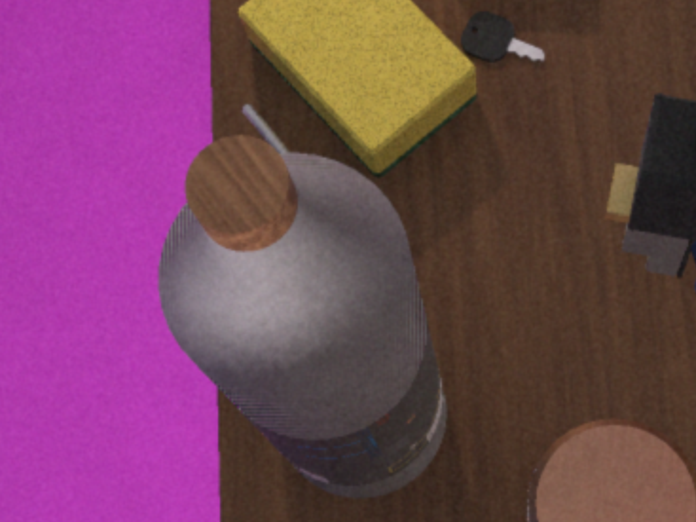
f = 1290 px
Give the depth of the bottle @ 306,314 relative to the camera. (Unit: mm) Just the number. 413
Farther one, the can @ 615,507 or the spot at 27,433? spot at 27,433
What's the camera depth reading for the spot at 338,405 in mm? Just the number. 463
What distance is the spot at 183,378 from the camera at in mm? Just the number. 1436
Q: distance between the can @ 615,507 and the spot at 27,433 in mm? Just the number. 964
Find which of the spot at 640,445 and the spot at 228,346 lies farther from the camera. spot at 640,445
